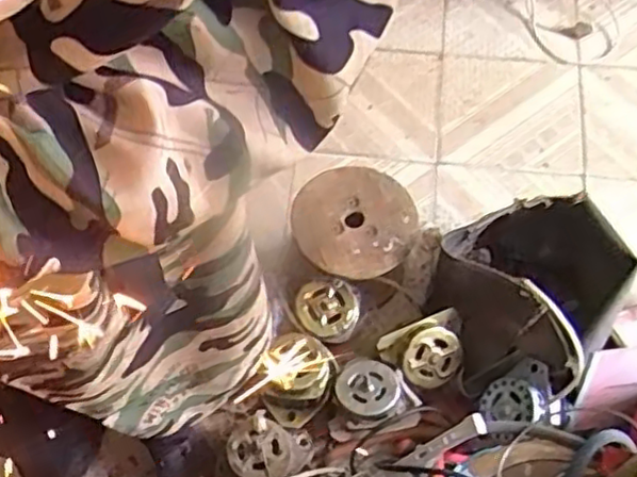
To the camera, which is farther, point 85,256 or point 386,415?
point 386,415

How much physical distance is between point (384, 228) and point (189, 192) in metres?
1.012

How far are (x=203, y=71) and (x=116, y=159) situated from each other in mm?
72

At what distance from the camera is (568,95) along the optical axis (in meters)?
1.717

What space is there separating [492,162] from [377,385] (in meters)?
0.625

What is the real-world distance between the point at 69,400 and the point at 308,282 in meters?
0.807

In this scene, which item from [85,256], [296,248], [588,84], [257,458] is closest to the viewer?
[85,256]

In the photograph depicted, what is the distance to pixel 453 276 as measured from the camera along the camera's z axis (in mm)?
1349

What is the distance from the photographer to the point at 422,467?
37.07 inches

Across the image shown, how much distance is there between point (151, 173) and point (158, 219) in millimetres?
39

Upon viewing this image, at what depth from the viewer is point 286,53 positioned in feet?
1.226

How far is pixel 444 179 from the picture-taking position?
1.626m

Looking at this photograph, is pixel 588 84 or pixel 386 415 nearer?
pixel 386 415

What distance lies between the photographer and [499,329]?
4.168 feet

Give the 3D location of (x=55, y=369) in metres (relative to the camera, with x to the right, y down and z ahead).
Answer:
(-0.207, 0.103, 0.533)

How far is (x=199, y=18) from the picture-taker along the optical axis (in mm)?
323

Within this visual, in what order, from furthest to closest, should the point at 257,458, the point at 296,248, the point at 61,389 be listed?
the point at 296,248, the point at 257,458, the point at 61,389

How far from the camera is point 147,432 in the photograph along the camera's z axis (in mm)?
730

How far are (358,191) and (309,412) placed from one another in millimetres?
430

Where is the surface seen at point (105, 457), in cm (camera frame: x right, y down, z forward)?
(-40.5, 41.7, 128.6)

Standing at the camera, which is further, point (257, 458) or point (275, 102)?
point (257, 458)

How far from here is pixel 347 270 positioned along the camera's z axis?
131.6 cm

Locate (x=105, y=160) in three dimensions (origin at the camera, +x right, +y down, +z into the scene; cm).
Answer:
(-9.4, -3.4, 31.0)
